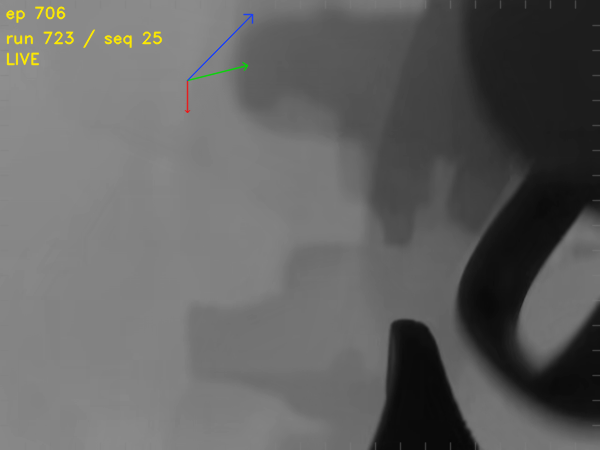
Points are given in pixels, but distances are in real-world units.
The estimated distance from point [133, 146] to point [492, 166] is 4.5 in.
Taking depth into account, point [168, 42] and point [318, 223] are 2.9 in apart.
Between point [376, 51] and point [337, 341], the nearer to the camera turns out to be point [376, 51].
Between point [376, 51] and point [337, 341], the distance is 3.9 in.
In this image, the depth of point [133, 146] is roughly 7.5 in.
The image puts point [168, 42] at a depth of 7.0 in.
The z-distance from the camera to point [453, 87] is 6.8 in.
